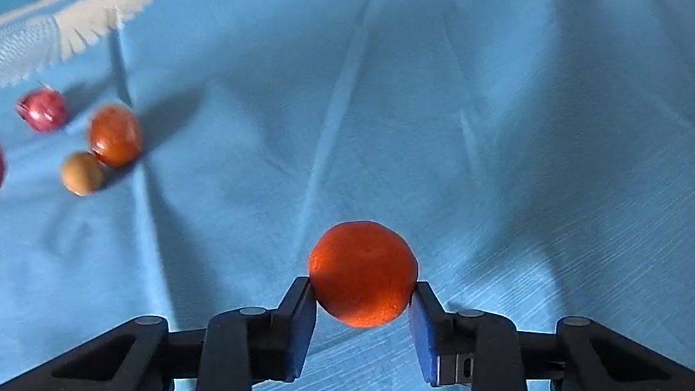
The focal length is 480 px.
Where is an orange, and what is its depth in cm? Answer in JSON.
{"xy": [361, 269], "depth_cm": 12.4}
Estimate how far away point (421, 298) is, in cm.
11.8
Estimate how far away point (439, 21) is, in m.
0.330
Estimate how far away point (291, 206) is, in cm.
22.4
